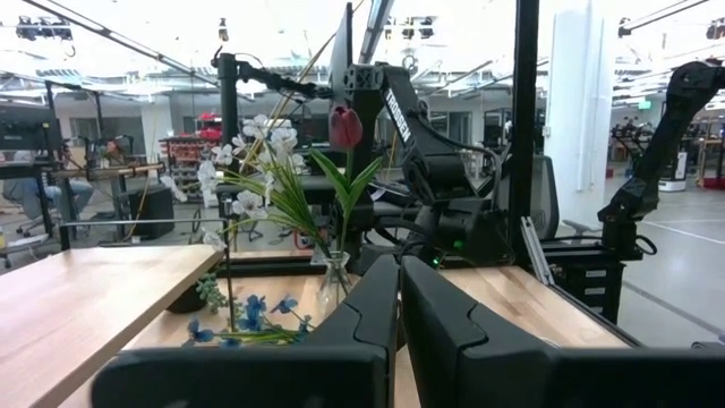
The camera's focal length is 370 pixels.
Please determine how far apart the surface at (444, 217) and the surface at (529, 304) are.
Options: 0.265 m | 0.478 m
0.265 m
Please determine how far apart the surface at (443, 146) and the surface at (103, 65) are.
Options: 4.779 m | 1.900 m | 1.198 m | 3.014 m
4.779 m
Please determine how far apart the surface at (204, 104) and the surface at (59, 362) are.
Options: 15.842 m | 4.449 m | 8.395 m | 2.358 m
4.449 m
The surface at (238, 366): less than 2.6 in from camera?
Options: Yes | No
Yes
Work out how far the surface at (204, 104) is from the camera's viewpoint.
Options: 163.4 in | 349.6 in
163.4 in
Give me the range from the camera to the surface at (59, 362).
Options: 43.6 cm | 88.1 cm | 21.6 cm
21.6 cm
